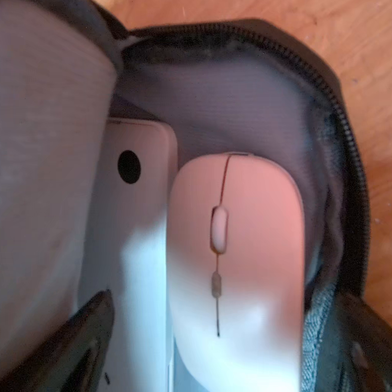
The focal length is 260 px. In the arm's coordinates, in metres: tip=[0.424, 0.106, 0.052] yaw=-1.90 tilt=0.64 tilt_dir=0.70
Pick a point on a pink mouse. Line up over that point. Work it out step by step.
Pink mouse: pixel (234, 236)
Going straight down, the gripper lands at: (242, 292)
Gap right in the image ≈ -0.006 m
Gap up in the image ≈ 0.019 m
Image right, in the arm's axes = (cos(yaw), sin(yaw)) = (cos(-1.90), sin(-1.90)) = (-0.323, -0.946)
Image up, in the arm's axes = (-sin(yaw), cos(yaw)) = (0.946, -0.323)
Move = gap right × image right + gap up × image up = -0.006 × (-0.323, -0.946) + 0.019 × (0.946, -0.323) = (0.020, 0.000) m
New position = tip + move = (0.424, 0.106) + (0.020, 0.000) = (0.444, 0.106) m
Length of the move = √(0.020² + 0.000²) = 0.02000 m
Lined up before the move (within 0.02 m)? 0.02000 ≥ 0.02, so no
